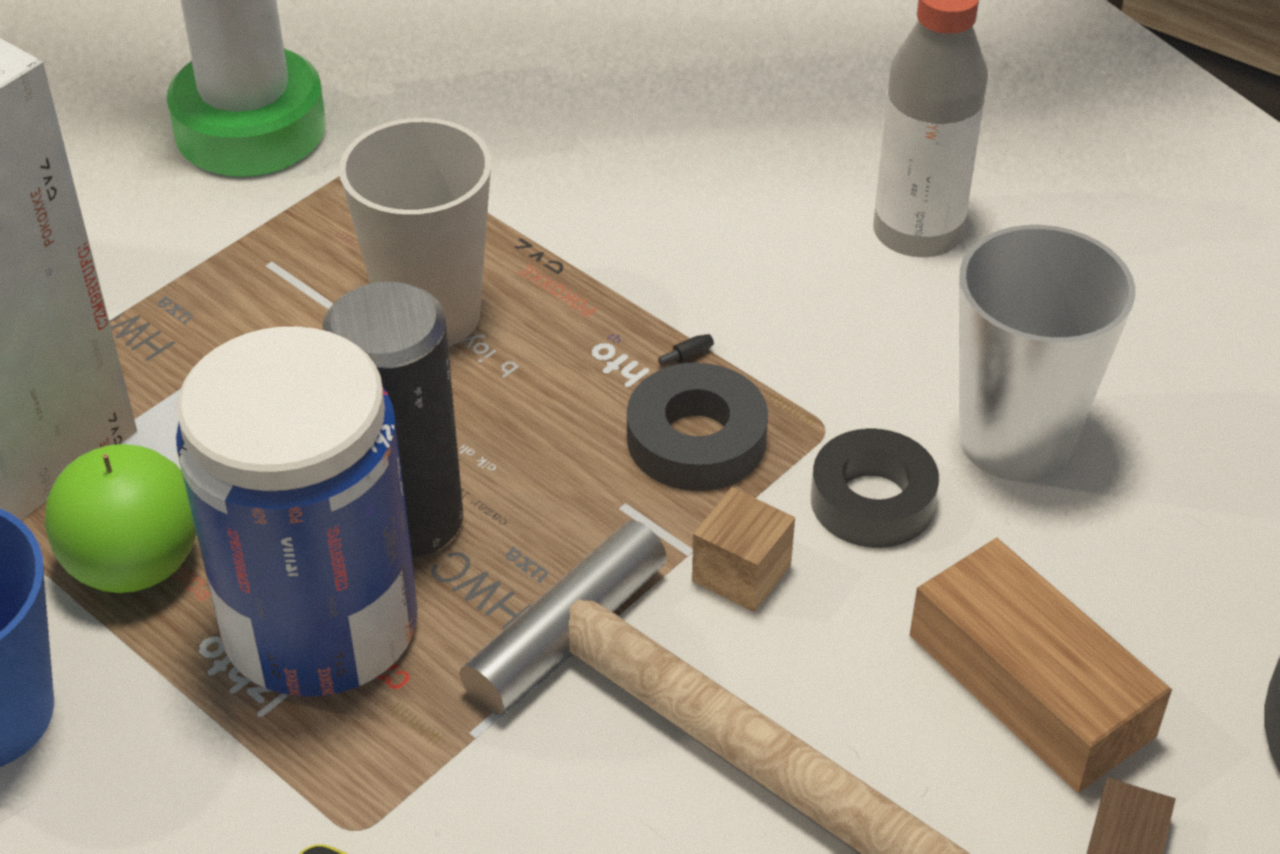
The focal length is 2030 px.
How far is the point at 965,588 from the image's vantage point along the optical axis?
0.89 m

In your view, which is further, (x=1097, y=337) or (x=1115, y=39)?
(x=1115, y=39)

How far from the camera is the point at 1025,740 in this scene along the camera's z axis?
876 mm

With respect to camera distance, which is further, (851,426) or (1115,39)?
(1115,39)

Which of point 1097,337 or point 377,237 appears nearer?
point 1097,337

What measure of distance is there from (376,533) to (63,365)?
20.2 cm

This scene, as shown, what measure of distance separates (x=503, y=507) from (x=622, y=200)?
9.27 inches

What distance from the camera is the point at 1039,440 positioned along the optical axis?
0.96 metres

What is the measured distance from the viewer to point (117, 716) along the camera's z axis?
88.8 cm

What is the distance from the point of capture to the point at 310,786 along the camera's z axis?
863 millimetres

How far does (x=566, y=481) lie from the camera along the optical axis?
0.98 metres

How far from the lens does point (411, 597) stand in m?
0.90

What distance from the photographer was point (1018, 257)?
96.4 centimetres

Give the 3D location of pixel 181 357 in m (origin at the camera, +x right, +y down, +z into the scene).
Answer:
(-0.236, -0.036, 1.043)

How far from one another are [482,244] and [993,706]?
343 mm

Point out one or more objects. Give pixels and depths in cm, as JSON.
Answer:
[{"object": "block", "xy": [742, 549], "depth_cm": 91.1}]

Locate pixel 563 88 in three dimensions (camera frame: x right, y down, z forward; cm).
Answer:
(-4.5, -20.1, 120.2)

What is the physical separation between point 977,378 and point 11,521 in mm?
436
